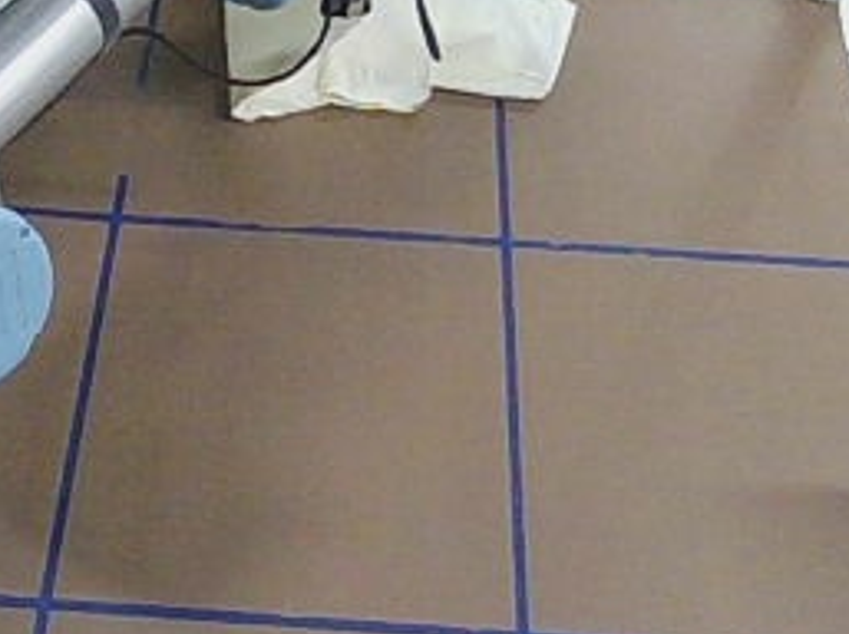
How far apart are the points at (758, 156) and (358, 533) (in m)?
0.615
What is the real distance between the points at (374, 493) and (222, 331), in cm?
21.5
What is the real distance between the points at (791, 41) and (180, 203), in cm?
72.9
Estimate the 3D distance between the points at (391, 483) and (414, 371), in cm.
11.6
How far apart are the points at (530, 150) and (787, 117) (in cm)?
29.0
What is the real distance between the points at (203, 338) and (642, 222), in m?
0.465
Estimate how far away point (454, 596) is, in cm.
102.7
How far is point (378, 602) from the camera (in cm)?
101.9
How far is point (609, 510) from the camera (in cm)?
106.7
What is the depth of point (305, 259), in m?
1.222
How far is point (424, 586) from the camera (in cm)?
103.0
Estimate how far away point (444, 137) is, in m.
1.312
